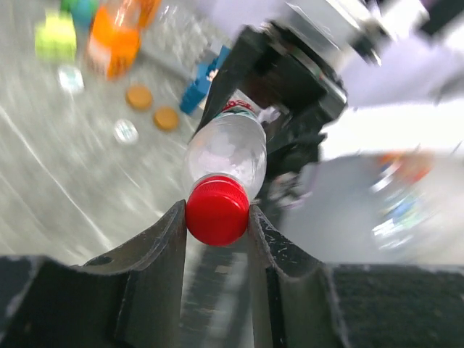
If a robot misplaced the brown disc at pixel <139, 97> onto the red cap at pixel <218, 204>'s location, which direction in the image fixes it, right or left?
1) right 2) left
2

Suppose a cable pulls the red cap at pixel <218, 204> and the brown disc toward the lens at the same speed. Does the red cap at pixel <218, 204> arrive first?
1) yes 2) no
1

In the camera image, does the brown disc fail to be on the gripper's right?
1) yes 2) no
1

